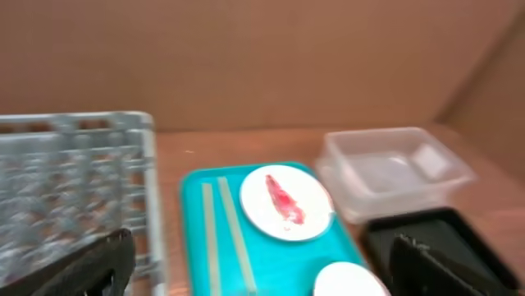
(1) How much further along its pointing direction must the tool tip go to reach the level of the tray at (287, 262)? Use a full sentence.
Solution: Along the gripper's pointing direction, the tray at (287, 262) lies ahead of the fingertips by 10.4 in.
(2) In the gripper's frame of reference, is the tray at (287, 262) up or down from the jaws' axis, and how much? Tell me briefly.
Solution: Shift 12.6 in down.
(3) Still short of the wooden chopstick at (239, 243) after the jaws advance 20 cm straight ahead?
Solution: yes
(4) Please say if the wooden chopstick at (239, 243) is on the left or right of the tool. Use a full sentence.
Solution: To center on the wooden chopstick at (239, 243), the arm must translate left.
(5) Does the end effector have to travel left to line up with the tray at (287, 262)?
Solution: no
